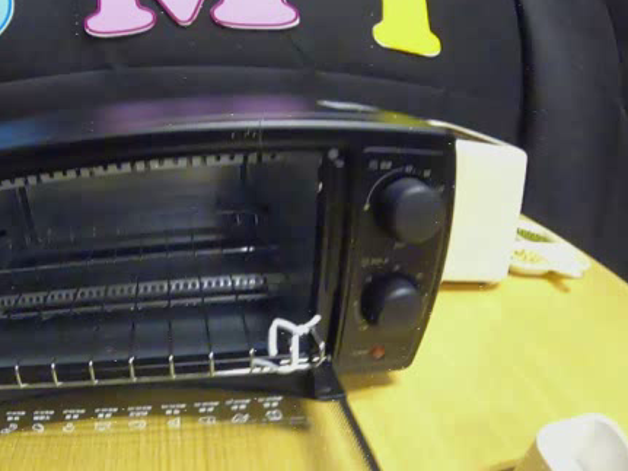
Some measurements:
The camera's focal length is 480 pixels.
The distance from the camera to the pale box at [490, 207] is forty-six centimetres.
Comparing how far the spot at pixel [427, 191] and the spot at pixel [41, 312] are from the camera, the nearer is the spot at pixel [427, 191].
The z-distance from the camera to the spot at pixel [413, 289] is twenty-eight centimetres.
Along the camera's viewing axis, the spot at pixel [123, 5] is sixty-eight centimetres out.
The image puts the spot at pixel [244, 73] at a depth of seventy-nine centimetres.
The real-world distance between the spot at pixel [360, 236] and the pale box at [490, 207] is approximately twenty-five centimetres.
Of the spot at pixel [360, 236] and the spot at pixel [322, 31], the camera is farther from the spot at pixel [322, 31].
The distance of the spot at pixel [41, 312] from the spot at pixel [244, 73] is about sixty-two centimetres.
